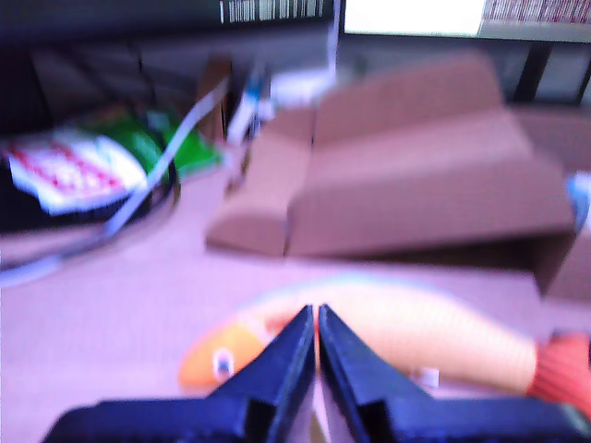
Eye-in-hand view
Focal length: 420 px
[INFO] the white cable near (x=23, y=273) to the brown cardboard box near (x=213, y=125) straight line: 26.5 cm.
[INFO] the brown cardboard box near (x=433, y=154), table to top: 10.6 cm.
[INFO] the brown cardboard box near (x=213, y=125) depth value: 50.2 cm.
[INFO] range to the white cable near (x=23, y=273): 31.4 cm.
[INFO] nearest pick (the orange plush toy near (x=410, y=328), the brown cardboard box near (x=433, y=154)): The orange plush toy.
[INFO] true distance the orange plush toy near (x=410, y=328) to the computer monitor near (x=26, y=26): 35.3 cm.
